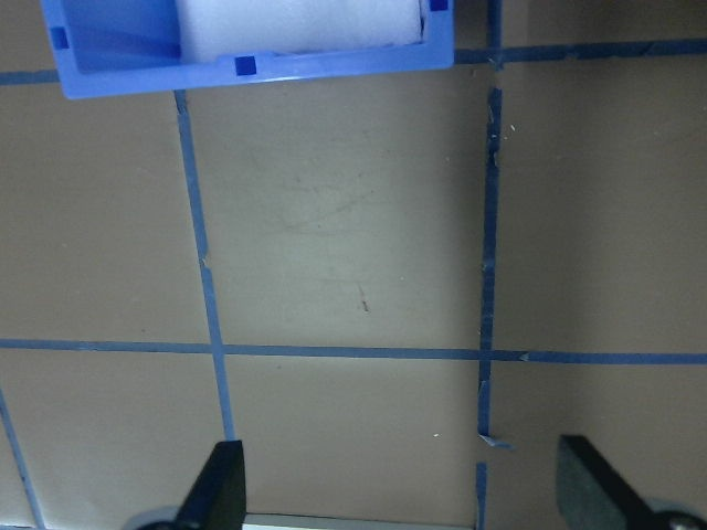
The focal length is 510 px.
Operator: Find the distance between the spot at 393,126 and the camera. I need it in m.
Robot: 0.388m
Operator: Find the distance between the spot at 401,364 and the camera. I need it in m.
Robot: 0.453m
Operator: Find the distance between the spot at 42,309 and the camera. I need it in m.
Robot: 0.479m
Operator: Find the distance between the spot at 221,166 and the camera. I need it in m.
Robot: 0.414m
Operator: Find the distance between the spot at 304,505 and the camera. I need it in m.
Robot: 0.518m
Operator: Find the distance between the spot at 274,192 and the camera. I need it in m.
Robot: 0.416m
